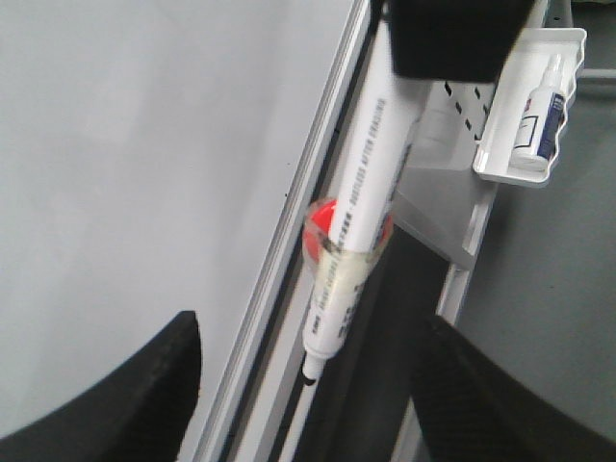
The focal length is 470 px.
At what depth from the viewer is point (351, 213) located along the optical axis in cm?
13.4

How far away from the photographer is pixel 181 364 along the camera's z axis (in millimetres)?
97

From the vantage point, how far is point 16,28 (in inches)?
6.19

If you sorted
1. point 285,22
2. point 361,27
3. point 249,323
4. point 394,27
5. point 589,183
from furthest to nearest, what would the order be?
point 589,183
point 361,27
point 249,323
point 285,22
point 394,27

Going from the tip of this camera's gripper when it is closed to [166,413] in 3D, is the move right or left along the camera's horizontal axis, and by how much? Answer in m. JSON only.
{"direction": "left", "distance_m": 0.027}

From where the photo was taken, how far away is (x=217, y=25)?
222 millimetres

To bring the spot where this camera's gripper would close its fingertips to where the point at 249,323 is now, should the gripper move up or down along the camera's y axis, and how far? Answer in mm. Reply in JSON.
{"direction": "down", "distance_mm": 33}

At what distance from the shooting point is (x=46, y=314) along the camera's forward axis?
0.183m

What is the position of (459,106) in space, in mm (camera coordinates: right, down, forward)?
(164, -114, 517)

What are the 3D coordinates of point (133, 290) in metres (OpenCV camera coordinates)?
(-0.078, 0.035, 0.212)

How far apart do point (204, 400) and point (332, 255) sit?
6.58 inches

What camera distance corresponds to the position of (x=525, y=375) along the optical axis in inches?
36.38

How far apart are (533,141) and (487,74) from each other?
0.504 meters

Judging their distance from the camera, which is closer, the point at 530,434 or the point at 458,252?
the point at 530,434

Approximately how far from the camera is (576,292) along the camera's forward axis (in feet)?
3.008

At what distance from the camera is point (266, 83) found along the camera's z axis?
0.255 m

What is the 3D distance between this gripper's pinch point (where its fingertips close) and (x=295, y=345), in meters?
0.215

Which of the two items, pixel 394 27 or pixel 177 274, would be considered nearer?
pixel 394 27

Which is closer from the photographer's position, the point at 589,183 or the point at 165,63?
the point at 165,63

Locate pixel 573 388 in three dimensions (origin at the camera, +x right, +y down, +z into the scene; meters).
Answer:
(0.483, 0.323, 0.875)

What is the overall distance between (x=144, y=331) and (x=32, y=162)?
93 millimetres

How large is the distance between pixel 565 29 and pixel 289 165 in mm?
481

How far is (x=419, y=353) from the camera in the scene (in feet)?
0.364

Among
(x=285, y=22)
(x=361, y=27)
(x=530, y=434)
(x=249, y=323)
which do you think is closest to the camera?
(x=530, y=434)

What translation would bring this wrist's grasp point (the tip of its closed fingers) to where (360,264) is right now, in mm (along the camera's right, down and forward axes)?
(16, -17, 26)

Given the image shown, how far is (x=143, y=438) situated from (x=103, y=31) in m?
0.154

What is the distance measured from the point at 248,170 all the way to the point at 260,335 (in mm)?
101
